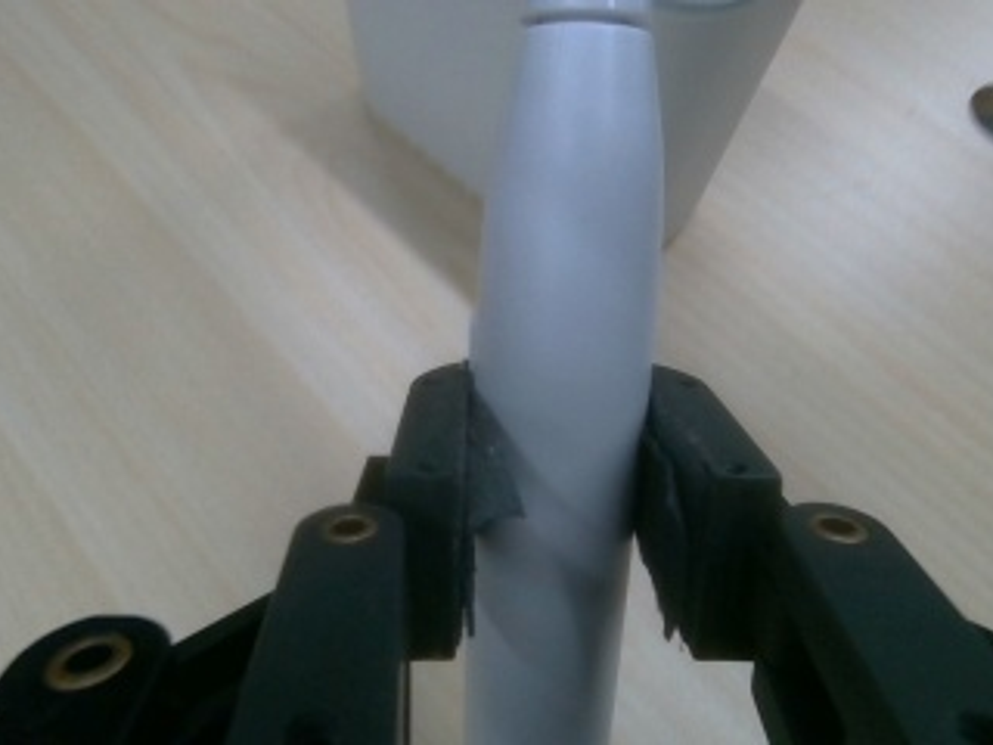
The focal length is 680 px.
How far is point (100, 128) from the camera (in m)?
0.270
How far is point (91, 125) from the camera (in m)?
0.270
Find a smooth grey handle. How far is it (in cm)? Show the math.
Position in the image: (563, 311)
Opposite edges: (469, 365), (648, 380)
Apparent size = √((648 − 469)² + (380 − 365)²) = 180 px
Physical size ≈ 2.4 cm
Distance from the camera = focal length × physical size / apparent size = 680 × 2.4 / 180 = 9.1 cm
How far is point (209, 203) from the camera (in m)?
0.256
